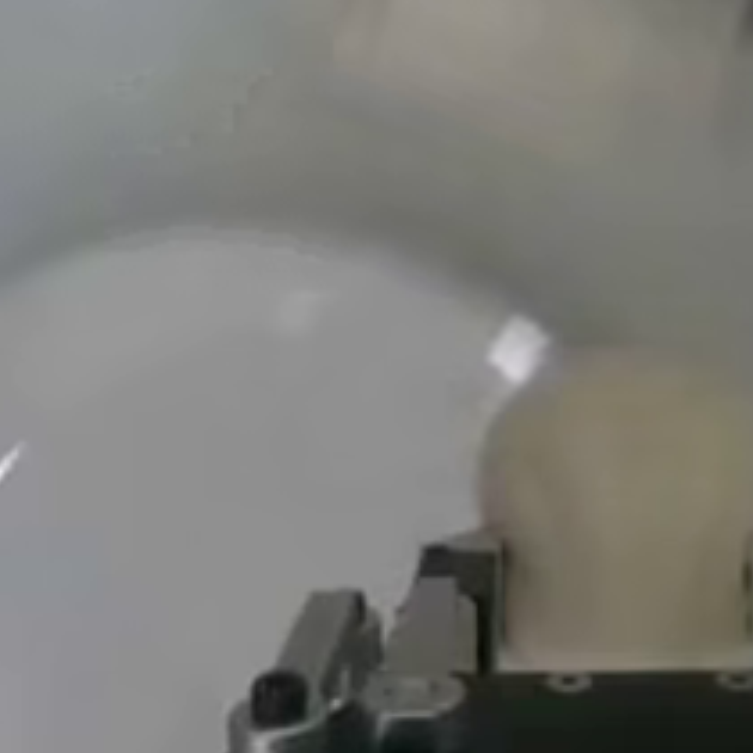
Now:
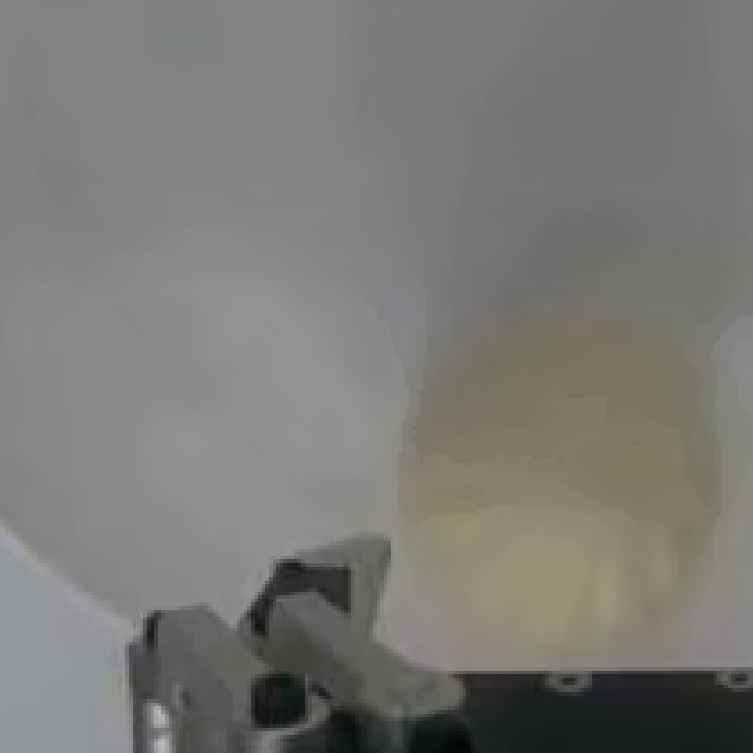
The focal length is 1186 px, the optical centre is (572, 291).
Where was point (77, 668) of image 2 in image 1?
out of view
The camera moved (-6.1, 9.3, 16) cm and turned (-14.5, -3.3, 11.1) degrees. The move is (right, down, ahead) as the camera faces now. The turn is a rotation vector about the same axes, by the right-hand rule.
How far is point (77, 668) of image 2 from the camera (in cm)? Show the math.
In image 1: out of view, so can't triangulate
Depth ≈ 27.8 cm
